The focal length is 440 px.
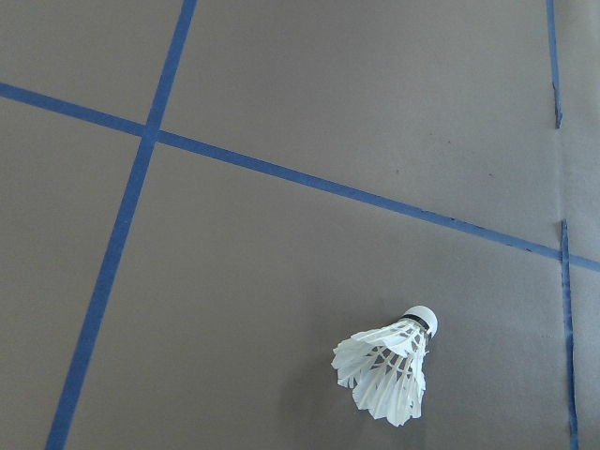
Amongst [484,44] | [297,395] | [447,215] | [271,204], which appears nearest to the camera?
[297,395]

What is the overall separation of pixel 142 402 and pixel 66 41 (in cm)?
26.1

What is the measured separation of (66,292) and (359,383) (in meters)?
0.208

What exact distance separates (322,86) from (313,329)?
0.211 meters

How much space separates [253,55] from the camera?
1.227 ft

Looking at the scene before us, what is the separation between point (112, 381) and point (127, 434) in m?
0.033

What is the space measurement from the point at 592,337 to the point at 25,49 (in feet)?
1.766

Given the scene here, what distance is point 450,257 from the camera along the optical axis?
388 mm

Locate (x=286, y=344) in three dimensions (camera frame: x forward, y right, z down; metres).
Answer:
(0.318, -0.009, 0.081)

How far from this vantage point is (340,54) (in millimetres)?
407

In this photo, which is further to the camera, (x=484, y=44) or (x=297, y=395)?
(x=484, y=44)

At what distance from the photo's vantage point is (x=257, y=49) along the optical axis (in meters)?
0.377

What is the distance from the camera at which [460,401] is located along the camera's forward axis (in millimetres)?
353

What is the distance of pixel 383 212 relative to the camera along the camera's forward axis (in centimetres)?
37.7

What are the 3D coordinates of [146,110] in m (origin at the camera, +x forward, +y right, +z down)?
(0.329, -0.114, -0.091)

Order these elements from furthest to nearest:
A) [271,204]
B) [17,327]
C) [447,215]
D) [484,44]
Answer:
[484,44], [447,215], [271,204], [17,327]

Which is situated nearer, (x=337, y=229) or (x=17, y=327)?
(x=17, y=327)

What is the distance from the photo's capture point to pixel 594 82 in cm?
53.2

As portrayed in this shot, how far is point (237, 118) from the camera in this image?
353 mm

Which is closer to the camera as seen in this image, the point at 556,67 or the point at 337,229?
the point at 337,229

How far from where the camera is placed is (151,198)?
1.027 feet

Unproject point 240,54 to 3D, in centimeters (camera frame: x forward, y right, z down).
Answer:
(37.0, -4.9, -14.9)

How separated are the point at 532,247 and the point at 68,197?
1.316 feet
